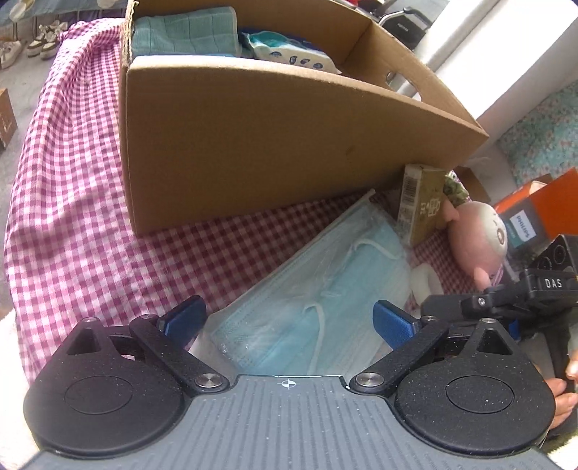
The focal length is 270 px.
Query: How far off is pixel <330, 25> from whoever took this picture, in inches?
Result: 12.8
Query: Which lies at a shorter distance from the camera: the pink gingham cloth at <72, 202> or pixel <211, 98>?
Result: pixel <211, 98>
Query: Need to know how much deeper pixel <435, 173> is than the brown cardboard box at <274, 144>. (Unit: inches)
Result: 3.9
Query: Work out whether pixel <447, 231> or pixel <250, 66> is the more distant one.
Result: pixel <447, 231>
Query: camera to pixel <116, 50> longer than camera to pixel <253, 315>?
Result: yes
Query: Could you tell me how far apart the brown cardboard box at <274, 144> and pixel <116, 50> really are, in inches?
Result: 10.9
